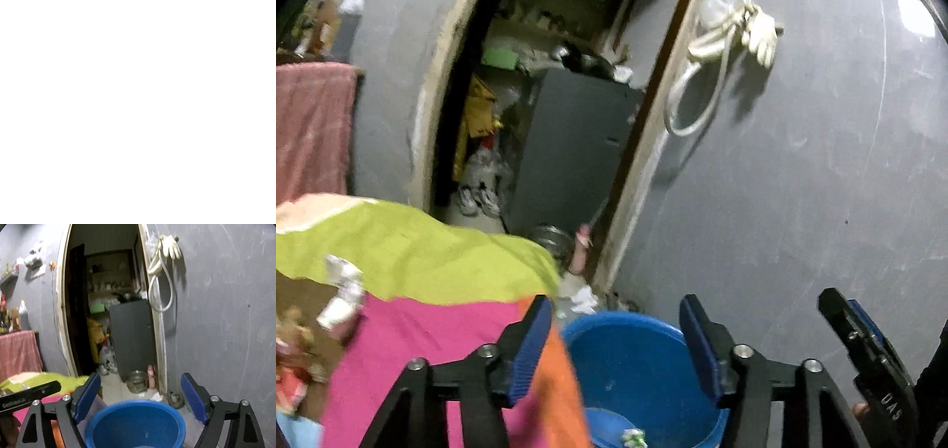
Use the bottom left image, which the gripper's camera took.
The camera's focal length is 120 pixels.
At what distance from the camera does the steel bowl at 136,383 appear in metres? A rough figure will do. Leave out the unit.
1.01
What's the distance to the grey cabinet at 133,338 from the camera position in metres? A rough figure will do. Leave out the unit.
1.20
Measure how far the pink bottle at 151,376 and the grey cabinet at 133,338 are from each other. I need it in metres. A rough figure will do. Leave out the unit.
0.42
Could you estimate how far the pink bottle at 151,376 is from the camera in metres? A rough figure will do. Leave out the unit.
1.06
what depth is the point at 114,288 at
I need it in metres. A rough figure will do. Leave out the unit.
1.97
